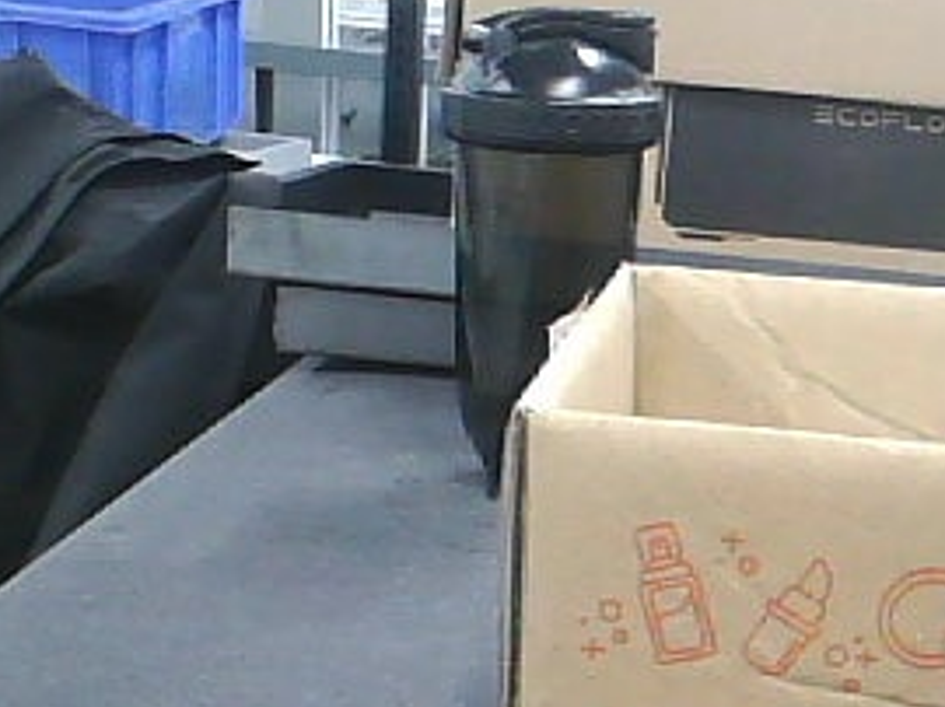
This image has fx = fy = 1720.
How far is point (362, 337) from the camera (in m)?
0.929
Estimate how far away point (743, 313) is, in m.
0.480
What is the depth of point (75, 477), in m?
1.040
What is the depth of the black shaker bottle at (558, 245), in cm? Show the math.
Real size ≈ 7.2 cm
Edge pixels: (457, 251), (632, 241)
Apparent size = sqrt((632 - 457)^2 + (251 - 241)^2) = 175 px
Depth = focal length * real size / apparent size = 1720 * 7.2 / 175 = 70.8 cm
